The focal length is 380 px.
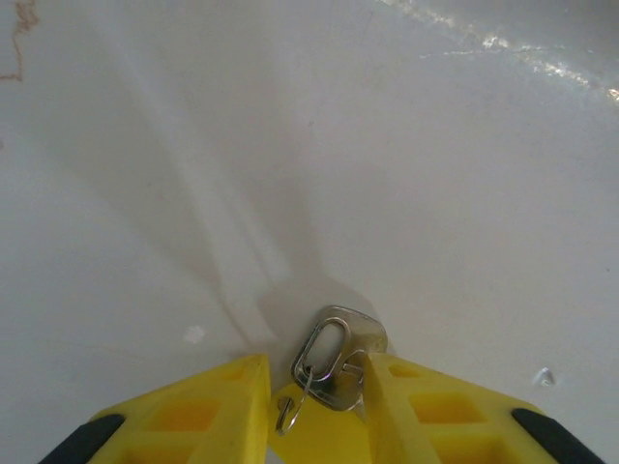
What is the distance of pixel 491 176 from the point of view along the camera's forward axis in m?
0.094

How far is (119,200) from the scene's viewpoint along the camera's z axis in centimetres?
9.9

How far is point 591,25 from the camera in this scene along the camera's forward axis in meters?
0.091

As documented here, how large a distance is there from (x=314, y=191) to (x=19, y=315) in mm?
87

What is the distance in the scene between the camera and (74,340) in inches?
4.00

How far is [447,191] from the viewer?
0.095 metres

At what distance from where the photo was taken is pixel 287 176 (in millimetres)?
96

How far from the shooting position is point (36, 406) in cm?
10.3

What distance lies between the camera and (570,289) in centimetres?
9.5

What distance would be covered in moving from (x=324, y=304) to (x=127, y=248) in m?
0.054

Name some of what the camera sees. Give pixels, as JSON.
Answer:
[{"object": "tiny ring", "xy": [283, 418]}]

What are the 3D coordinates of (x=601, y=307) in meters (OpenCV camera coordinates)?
(0.073, 0.019, 0.095)

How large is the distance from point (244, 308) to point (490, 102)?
0.081 m

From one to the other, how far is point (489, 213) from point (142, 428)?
88 mm

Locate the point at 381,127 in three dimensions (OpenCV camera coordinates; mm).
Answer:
(18, -26, 95)
